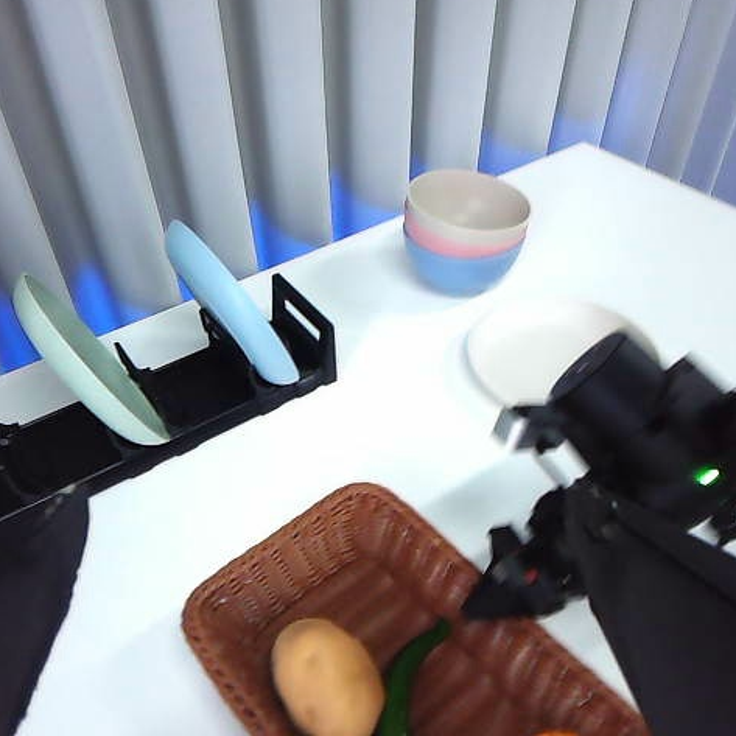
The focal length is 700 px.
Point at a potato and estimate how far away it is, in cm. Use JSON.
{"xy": [327, 680], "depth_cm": 46.2}
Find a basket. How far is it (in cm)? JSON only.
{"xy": [358, 560], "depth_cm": 60.5}
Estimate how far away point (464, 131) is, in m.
1.03
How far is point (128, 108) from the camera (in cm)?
73.7
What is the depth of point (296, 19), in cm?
80.1
